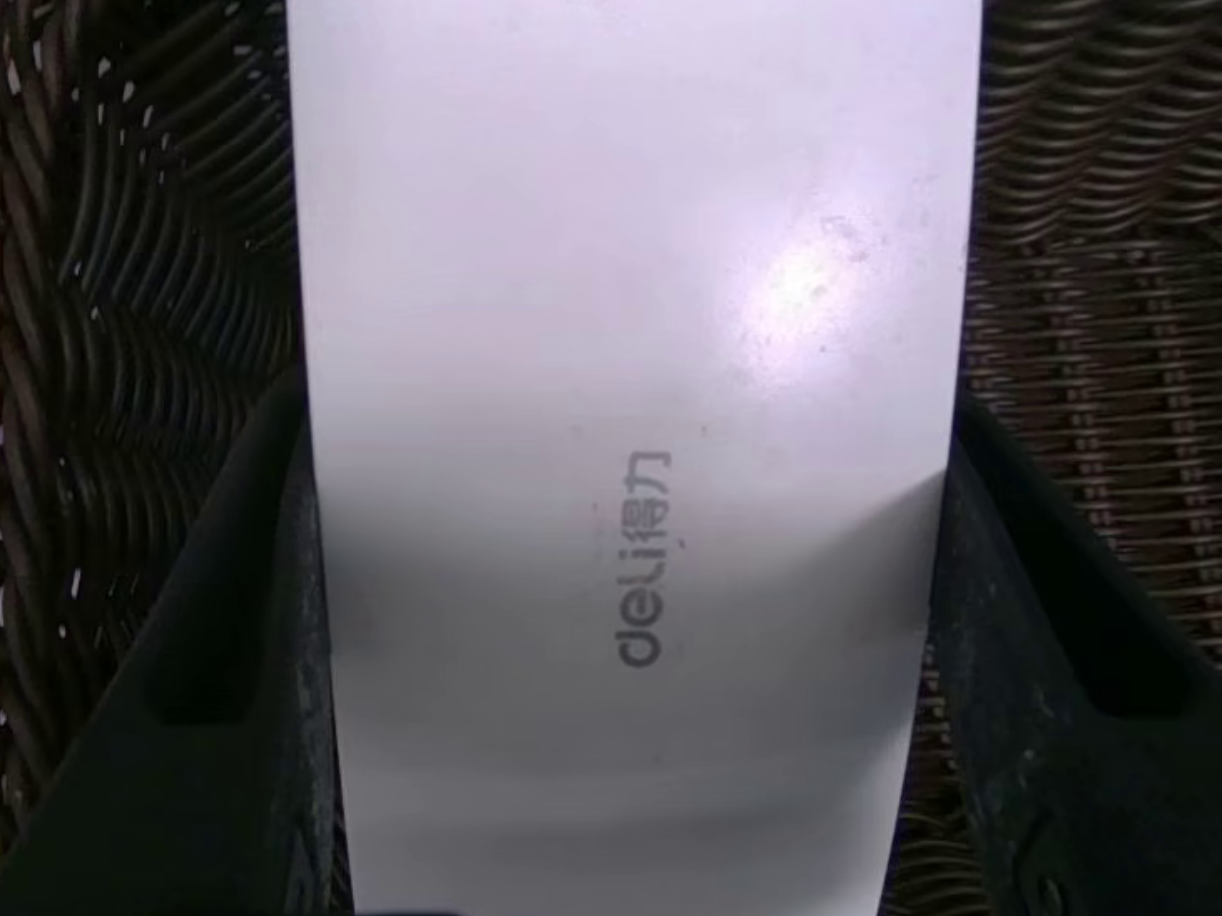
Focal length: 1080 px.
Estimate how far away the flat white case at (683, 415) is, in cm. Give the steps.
Actual size ≈ 6.7 cm
Edge pixels: (310, 415), (952, 415)
Size in pixels = 952 - 310 = 642 px
Depth = focal length * actual size / size in pixels = 1080 * 6.7 / 642 = 11.3 cm
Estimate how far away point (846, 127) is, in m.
0.105
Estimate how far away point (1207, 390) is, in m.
0.249
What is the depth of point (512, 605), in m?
0.116
